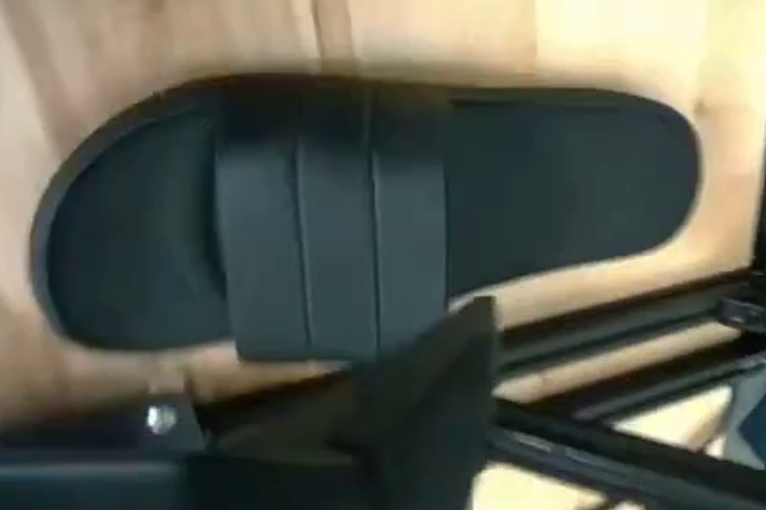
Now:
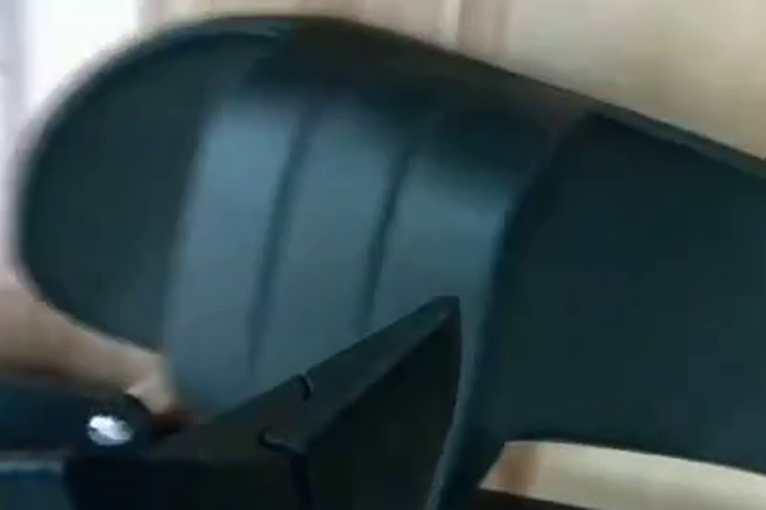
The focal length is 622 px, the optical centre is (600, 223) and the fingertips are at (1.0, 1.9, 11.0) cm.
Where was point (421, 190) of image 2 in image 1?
[383, 186]
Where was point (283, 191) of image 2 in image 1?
[296, 218]
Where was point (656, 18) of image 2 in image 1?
[454, 11]
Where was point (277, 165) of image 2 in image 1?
[284, 201]
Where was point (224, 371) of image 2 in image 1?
[287, 344]
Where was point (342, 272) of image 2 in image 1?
[358, 257]
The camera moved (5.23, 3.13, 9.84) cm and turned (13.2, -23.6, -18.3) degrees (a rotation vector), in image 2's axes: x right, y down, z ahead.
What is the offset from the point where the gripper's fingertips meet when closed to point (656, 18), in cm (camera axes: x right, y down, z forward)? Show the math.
In image 1: (454, 11)
Lens distortion: small
Without the rotation = (454, 11) rotated by (-13.2, 23.6, 18.3) degrees = (760, 168)
Shift in y = 168 − 18 = 150 px
Pixels from centre = 168 − 223 = -55 px
Depth = (focal length × move down − pixels from centre × move ahead) / shift = (622 × 3.13 − (-55) × 9.84) / 150 = (1946.86 − (-541.2)) / 150 = 2488.06 / 150 = 16.6 cm
Right of the camera = (x − centre x) × depth / focal length = (656 − 600) × 16.6 / 622 = 1.5 cm
Down from the camera = (y − centre y) × depth / focal length = (18 − 223) × 16.6 / 622 = -5.5 cm
From the fingertips = (right, down, depth) − fingertips = (1.5, -5.5, 16.6) − (1.0, 1.9, 11.0) = (0.5, -7.4, 5.6) cm
Would the fingertips close on that exact spot? no
